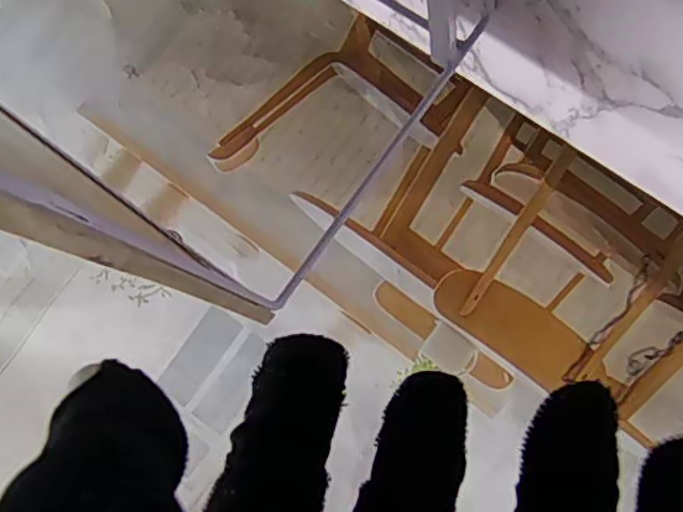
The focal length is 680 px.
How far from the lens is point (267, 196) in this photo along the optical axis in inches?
25.19

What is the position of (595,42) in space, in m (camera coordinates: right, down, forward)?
(0.107, -0.088, 0.297)

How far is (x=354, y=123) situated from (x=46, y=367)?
36.5cm

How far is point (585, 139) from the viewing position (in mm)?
379

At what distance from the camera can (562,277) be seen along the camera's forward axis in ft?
1.977

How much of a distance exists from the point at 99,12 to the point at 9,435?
0.422 metres

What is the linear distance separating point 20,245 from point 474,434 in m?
0.460

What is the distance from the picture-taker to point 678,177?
13.56 inches

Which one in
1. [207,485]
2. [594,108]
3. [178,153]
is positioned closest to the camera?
[594,108]

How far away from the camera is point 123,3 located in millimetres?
708

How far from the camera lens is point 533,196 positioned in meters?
0.615

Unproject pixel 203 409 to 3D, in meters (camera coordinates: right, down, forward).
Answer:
(-0.128, 0.143, 0.612)

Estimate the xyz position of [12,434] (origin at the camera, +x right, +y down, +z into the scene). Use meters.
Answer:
(-0.303, 0.165, 0.607)

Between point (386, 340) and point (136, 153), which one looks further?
point (136, 153)

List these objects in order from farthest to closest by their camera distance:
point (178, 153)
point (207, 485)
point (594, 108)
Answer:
point (178, 153) → point (207, 485) → point (594, 108)

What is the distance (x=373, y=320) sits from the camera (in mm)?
616

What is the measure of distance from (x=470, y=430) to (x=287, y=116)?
1.104 feet

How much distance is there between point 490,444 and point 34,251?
0.461 metres

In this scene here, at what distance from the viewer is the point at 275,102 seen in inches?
26.06

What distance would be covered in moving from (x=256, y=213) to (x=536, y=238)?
25.5cm

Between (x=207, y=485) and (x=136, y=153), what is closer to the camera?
(x=207, y=485)

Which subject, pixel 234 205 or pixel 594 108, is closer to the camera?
pixel 594 108

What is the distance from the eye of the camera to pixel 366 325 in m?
0.616
